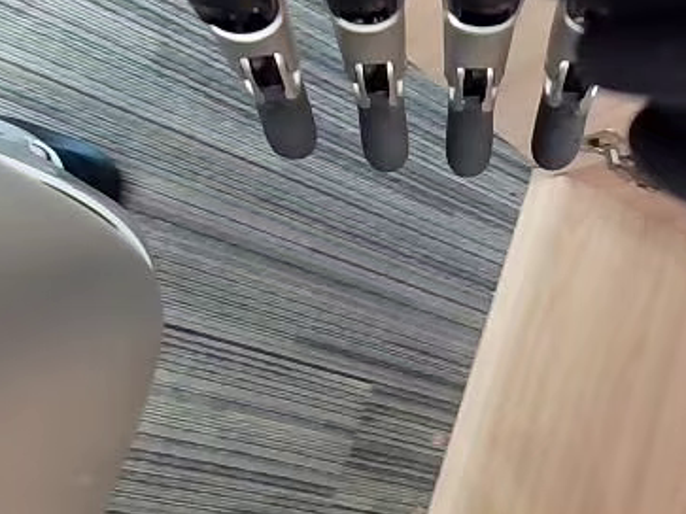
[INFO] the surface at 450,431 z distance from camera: 67.7 cm.
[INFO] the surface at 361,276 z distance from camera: 65.3 cm.
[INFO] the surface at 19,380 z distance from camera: 17.1 cm.
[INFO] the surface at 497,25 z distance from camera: 12.3 cm.
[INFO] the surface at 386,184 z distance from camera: 66.5 cm.
